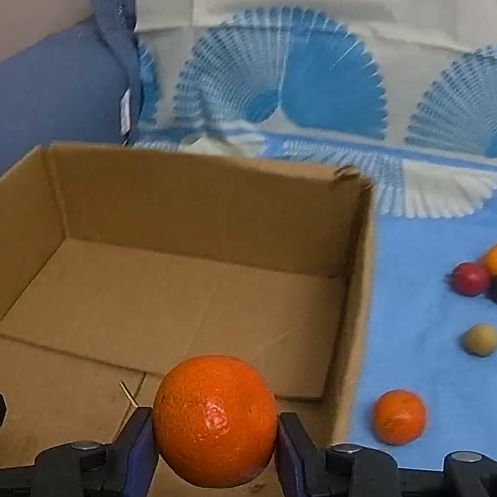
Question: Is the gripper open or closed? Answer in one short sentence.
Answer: The gripper is closed around an orange fruit.

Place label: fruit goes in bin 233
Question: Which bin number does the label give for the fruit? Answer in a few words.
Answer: Bin 233

Question: Can I get the width of the large orange mandarin near (214, 421)? Use a full sentence.
Answer: The estimated width of the large orange mandarin near (214, 421) is 3 centimeters.

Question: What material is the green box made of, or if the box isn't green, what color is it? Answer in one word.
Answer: Brown

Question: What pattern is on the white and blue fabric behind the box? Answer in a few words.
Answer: Blue and white fan shapes

